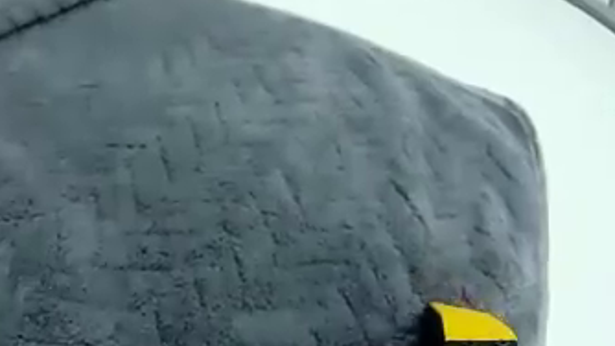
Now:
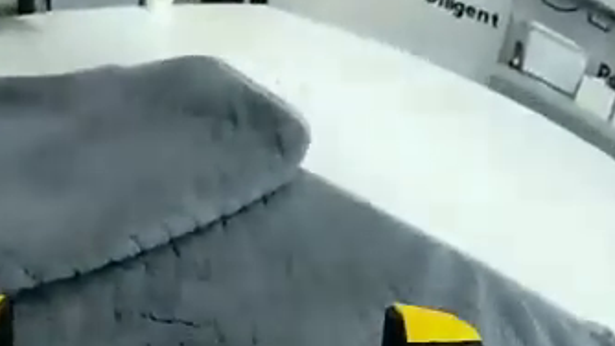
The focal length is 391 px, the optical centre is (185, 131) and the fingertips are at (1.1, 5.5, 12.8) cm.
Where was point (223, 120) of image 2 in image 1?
out of view
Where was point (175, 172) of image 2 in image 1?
out of view
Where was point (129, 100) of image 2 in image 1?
out of view
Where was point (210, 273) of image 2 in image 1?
[42, 44]
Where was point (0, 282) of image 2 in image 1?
out of view
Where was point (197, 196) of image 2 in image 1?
out of view
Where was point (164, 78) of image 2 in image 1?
out of view
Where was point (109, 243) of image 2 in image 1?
out of view
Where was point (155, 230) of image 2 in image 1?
[2, 22]
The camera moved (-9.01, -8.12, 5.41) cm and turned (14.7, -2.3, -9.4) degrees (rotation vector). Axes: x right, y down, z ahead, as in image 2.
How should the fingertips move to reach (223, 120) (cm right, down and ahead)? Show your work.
Same point in image 1: out of view, so can't triangulate
Estimated depth ≈ 29.0 cm
Right of the camera = (x − centre x) × depth / focal length = (223 − 185) × 29.0 / 391 = 2.8 cm
Down from the camera = (y − centre y) × depth / focal length = (120 − 131) × 29.0 / 391 = -0.8 cm
Offset = (right, down, depth) − fingertips = (2.8, -0.8, 29.0) − (1.1, 5.5, 12.8) = (1.7, -6.3, 16.2) cm
Between the fingers? no
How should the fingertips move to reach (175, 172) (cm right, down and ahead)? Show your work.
Same point in image 1: out of view, so can't triangulate
Estimated depth ≈ 25.1 cm
Right of the camera = (x − centre x) × depth / focal length = (175 − 185) × 25.1 / 391 = -0.6 cm
Down from the camera = (y − centre y) × depth / focal length = (172 − 131) × 25.1 / 391 = 2.6 cm
Offset = (right, down, depth) − fingertips = (-0.6, 2.6, 25.1) − (1.1, 5.5, 12.8) = (-1.7, -2.9, 12.3) cm
Between the fingers? no
